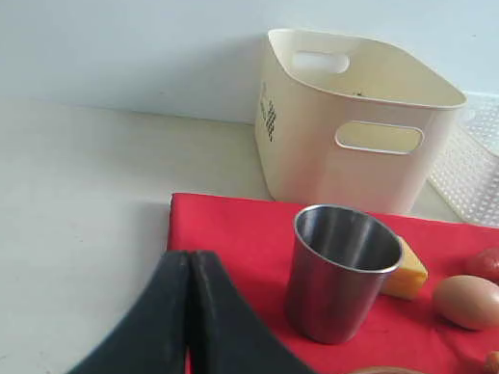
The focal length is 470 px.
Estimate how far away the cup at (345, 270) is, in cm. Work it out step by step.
Real size ≈ 9.7 cm
Endpoints: (338, 343), (352, 209)
Size in the image = √((352 − 338)² + (343 − 209)²) = 135 px
Distance from the camera = focal length × real size / size in the image = 470 × 9.7 / 135 = 33.8 cm
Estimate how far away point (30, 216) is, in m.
0.464
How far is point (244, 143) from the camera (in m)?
0.655
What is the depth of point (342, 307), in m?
0.326
